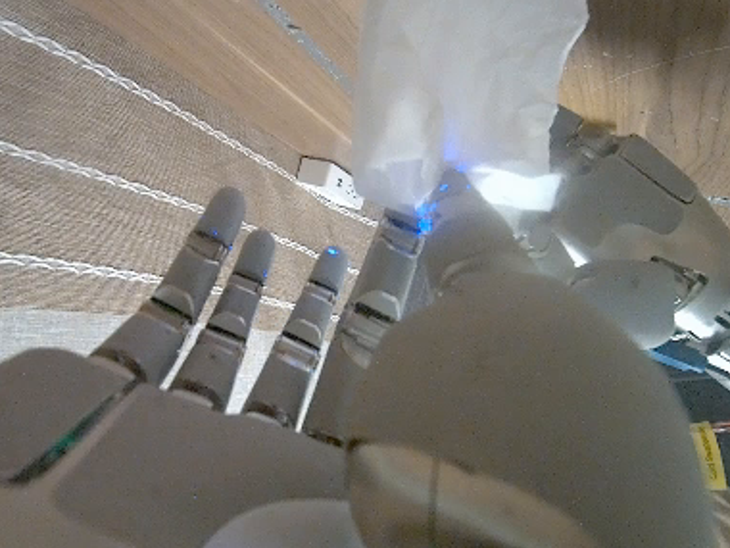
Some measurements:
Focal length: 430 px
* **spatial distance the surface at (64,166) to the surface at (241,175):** 24.9 cm
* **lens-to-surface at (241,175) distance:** 64.0 cm
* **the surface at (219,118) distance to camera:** 58.9 cm
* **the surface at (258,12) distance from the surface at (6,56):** 26.4 cm
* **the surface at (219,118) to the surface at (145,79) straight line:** 11.2 cm
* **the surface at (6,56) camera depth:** 38.2 cm
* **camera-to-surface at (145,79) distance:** 49.5 cm
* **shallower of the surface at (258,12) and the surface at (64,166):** The surface at (258,12)
